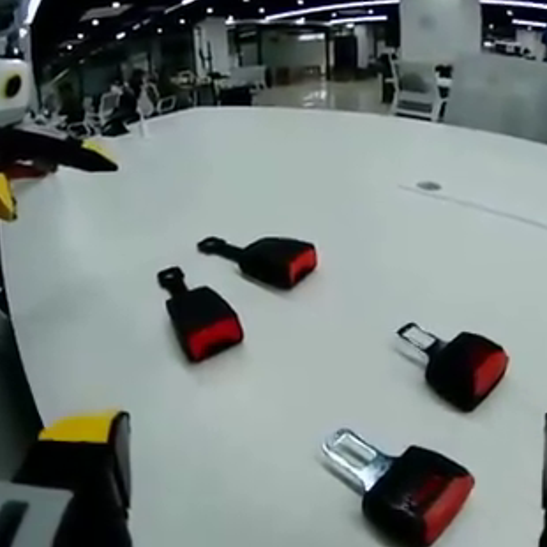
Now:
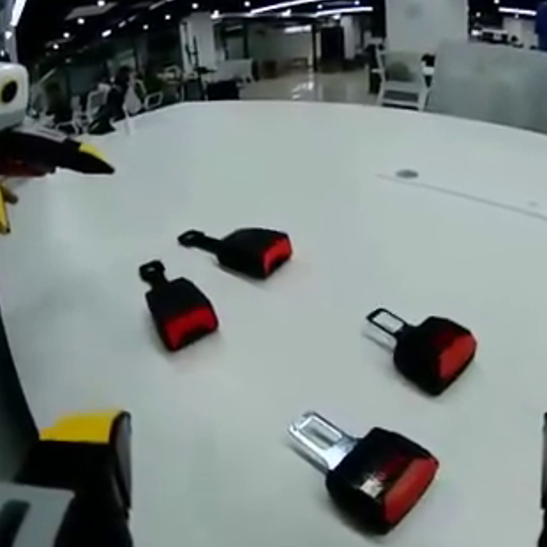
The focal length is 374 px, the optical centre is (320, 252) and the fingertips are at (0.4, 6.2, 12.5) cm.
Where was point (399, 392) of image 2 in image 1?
[431, 409]
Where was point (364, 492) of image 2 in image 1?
[404, 512]
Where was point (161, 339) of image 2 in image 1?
[182, 349]
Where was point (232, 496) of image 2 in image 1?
[261, 515]
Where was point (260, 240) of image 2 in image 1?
[285, 250]
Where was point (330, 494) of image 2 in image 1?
[366, 515]
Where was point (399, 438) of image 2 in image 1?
[438, 457]
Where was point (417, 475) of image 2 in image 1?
[455, 494]
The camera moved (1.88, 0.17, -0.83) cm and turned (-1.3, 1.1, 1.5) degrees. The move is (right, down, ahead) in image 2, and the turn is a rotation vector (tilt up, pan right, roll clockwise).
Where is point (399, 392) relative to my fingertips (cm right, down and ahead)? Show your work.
Same point in image 1: (431, 409)
Lens distortion: too large to triangulate
Depth ≈ 24.4 cm
Right of the camera ≈ 5.5 cm
Down from the camera ≈ 9.8 cm
From the fingertips = (right, down, depth) − fingertips = (5.5, 9.8, 24.4) − (0.4, 6.2, 12.5) = (5.1, 3.6, 11.9) cm
Between the fingers? no
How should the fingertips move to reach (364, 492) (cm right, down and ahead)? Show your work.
Same point in image 1: (404, 512)
Lens distortion: too large to triangulate
Depth ≈ 15.6 cm
Right of the camera ≈ 2.2 cm
Down from the camera ≈ 11.8 cm
From the fingertips = (right, down, depth) − fingertips = (2.2, 11.8, 15.6) − (0.4, 6.2, 12.5) = (1.8, 5.6, 3.1) cm
Between the fingers? no
